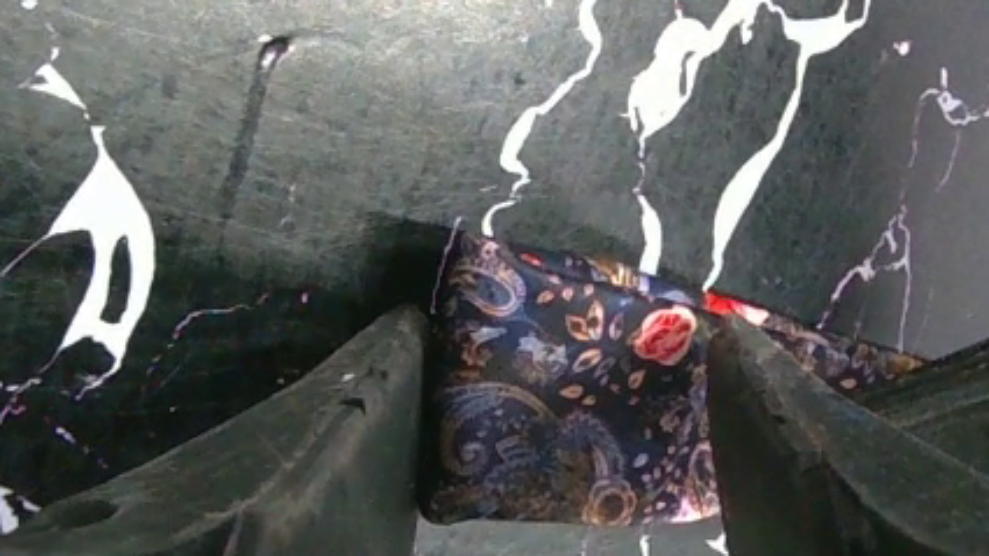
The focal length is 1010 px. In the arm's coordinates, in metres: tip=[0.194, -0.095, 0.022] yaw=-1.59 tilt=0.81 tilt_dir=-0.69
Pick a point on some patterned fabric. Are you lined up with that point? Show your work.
Patterned fabric: pixel (566, 429)
Going straight down, the gripper lands at: (563, 331)
Gap right in the image ≈ -0.003 m
Gap up in the image ≈ -0.013 m
Image right, in the arm's axes = (cos(yaw), sin(yaw)) = (cos(-1.59), sin(-1.59)) = (-0.019, -1.000)
Image up, in the arm's axes = (-sin(yaw), cos(yaw)) = (1.000, -0.019)
Move = gap right · image right + gap up · image up = -0.003 · (-0.019, -1.000) + (-0.013) · (1.000, -0.019) = (-0.013, 0.003) m
New position = tip + move = (0.194, -0.095) + (-0.013, 0.003) = (0.181, -0.092) m
Length of the move = √((-0.013)² + 0.003²) = 0.013 m
Lined up (within 0.02 m)? 0.013 < 0.02, so yes
